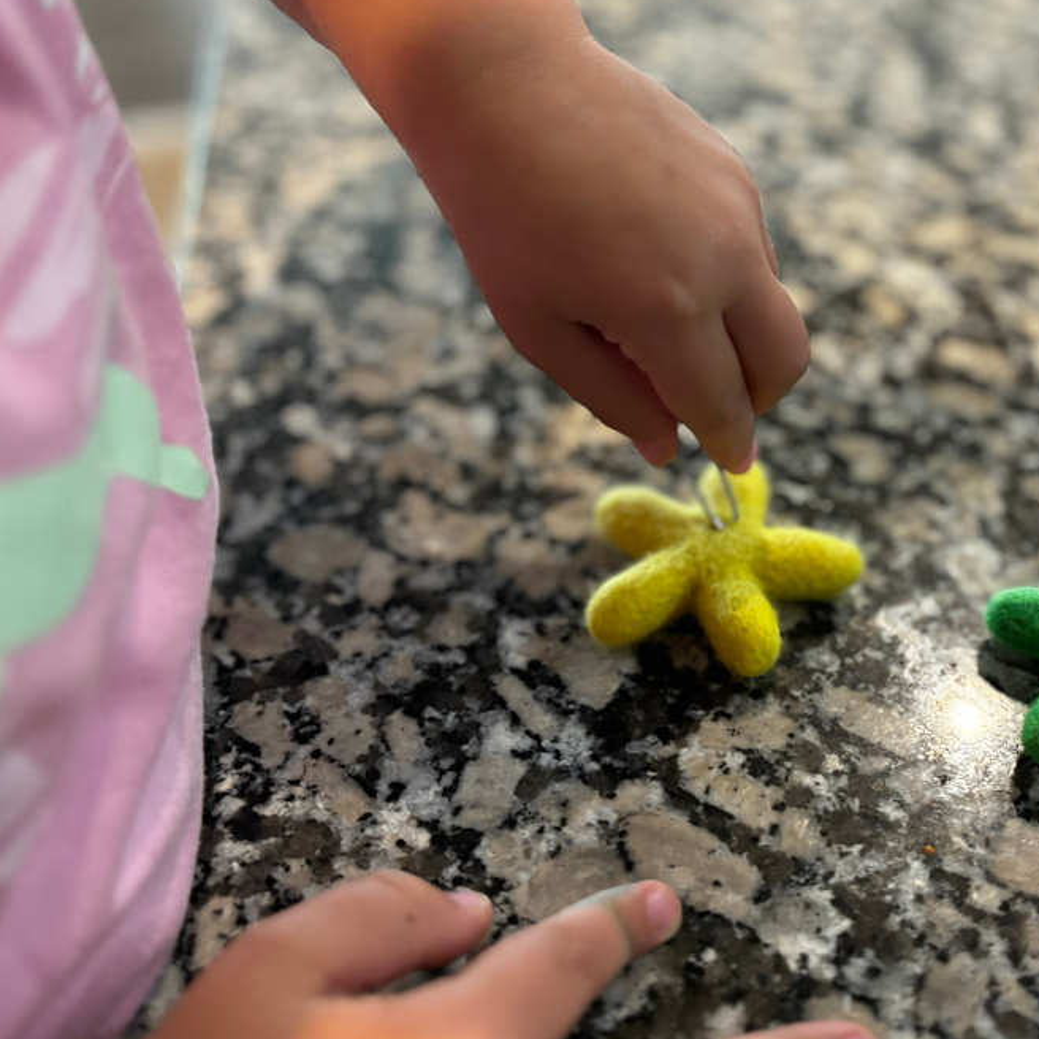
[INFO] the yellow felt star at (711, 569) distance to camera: 27.3 cm
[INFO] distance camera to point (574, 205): 23.0 cm
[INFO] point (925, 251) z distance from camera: 37.1 cm
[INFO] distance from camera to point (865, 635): 27.7 cm
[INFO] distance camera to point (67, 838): 21.3 cm
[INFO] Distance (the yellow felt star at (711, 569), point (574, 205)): 7.5 cm
